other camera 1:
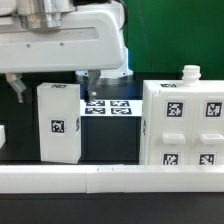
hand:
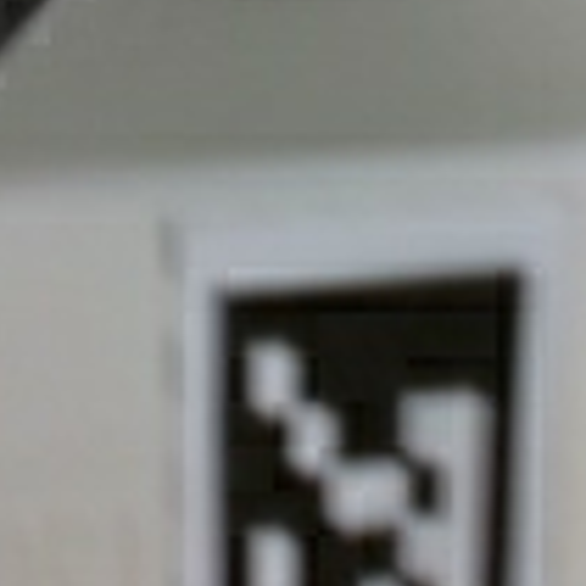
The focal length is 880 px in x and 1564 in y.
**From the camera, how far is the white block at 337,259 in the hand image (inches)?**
2.0 inches

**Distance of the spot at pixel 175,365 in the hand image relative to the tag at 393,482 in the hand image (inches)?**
0.6 inches

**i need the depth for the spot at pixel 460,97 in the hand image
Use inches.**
2.4 inches

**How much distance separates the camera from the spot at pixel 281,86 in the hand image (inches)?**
2.5 inches

